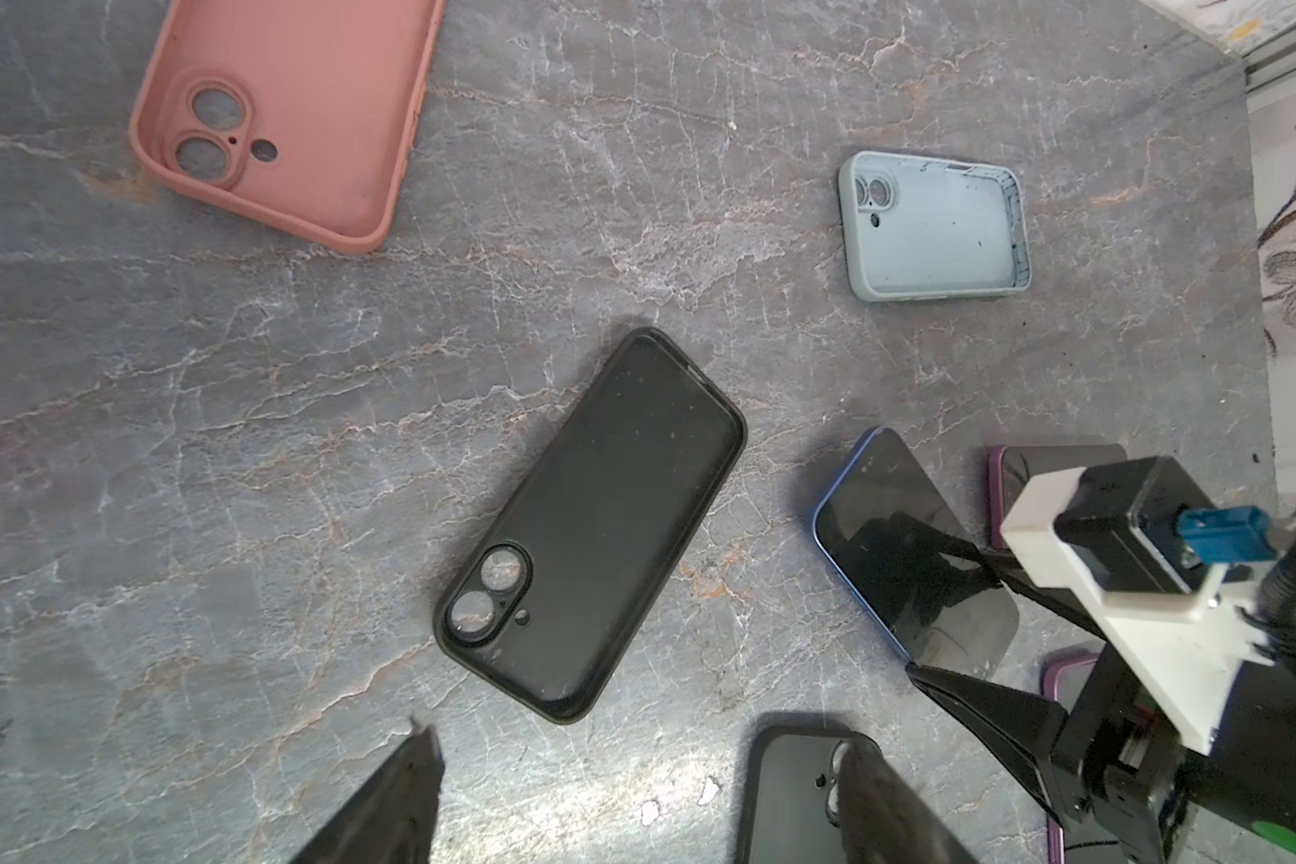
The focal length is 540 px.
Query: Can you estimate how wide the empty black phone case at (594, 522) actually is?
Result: Just about 7.7cm.
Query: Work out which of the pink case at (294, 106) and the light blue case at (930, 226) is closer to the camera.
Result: Pretty sure it's the pink case.
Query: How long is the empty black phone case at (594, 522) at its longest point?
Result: Looks like 15.4cm.
